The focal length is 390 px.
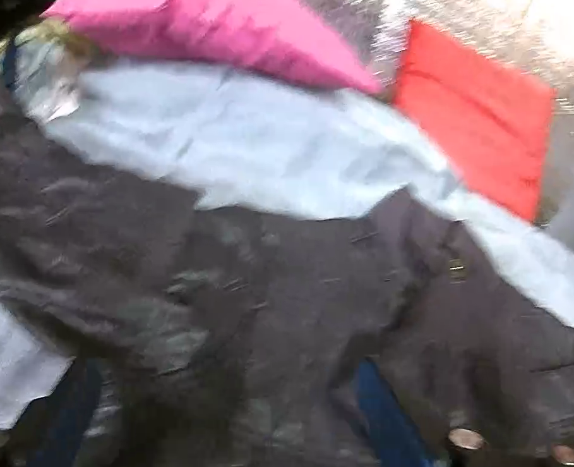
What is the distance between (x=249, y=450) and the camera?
16.7 cm

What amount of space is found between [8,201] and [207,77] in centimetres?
29.5

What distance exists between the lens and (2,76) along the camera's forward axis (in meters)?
0.33

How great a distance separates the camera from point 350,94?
53.8cm

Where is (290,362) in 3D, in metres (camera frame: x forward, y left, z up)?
(0.221, -0.003, -0.076)

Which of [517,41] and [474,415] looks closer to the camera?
[474,415]

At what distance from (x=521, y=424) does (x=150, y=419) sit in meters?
0.28

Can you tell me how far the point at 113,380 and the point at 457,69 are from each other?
0.84 metres

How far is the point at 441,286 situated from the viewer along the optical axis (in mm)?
335

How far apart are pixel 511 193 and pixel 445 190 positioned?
0.884 ft

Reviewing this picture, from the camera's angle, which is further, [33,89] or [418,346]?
[33,89]

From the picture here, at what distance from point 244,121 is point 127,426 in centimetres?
37.6

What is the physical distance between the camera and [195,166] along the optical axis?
0.40m

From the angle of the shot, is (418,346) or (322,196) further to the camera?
(322,196)

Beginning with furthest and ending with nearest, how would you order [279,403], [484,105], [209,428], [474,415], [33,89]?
[484,105]
[33,89]
[474,415]
[279,403]
[209,428]

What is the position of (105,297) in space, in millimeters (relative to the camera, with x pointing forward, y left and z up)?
(187, 95, -34)

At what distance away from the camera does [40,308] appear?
176 mm

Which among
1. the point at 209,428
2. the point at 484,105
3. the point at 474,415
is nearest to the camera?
the point at 209,428

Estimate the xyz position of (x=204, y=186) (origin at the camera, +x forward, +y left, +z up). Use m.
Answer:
(0.369, 0.080, 0.046)

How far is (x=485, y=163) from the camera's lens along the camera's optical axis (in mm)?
682

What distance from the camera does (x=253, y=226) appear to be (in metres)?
0.31

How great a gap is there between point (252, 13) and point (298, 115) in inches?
5.48

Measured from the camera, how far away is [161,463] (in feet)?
0.47
